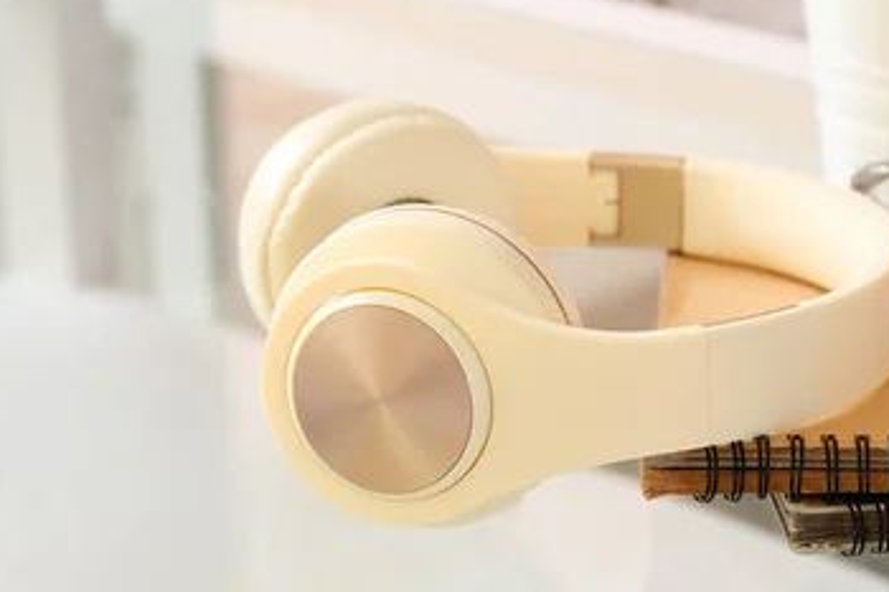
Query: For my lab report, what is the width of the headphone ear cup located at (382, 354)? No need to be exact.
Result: ~8 cm
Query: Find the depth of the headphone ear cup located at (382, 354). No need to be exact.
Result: ~72 cm
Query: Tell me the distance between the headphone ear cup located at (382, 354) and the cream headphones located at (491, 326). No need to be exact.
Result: ~3 cm
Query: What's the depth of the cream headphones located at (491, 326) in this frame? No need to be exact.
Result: ~72 cm
